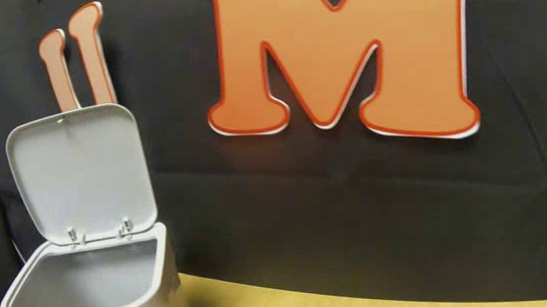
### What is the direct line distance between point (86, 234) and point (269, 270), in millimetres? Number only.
332

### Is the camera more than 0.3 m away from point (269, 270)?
Yes.

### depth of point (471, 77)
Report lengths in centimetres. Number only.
32.1

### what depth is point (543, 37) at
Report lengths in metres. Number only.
0.265

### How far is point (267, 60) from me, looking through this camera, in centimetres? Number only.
39.2

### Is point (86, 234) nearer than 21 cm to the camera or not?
No.

